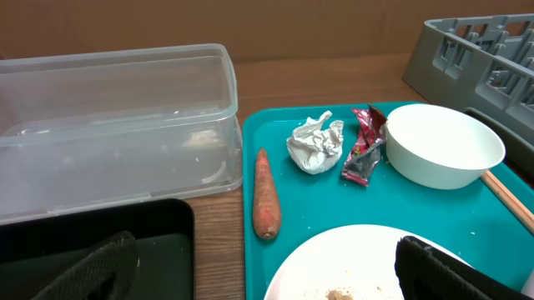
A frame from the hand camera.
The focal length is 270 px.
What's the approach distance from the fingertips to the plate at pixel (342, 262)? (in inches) 4 in.
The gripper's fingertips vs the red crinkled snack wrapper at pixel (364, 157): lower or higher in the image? The gripper's fingertips are lower in the image.
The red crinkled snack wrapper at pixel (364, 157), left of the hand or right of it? Right, I think.
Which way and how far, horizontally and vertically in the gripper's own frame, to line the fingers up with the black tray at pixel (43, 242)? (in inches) It's 8 in to the left and 4 in down in the gripper's frame.
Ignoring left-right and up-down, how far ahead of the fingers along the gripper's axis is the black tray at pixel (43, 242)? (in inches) I'd say 4 in.
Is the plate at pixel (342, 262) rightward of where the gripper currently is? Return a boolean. True
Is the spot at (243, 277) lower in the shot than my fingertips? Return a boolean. True.
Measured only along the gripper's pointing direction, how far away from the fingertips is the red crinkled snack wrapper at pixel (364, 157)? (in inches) About 8 in along the axis.
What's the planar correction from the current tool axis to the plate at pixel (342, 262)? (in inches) The in-plane displacement from the gripper axis to the plate at pixel (342, 262) amounts to 3 in to the right and 5 in down.
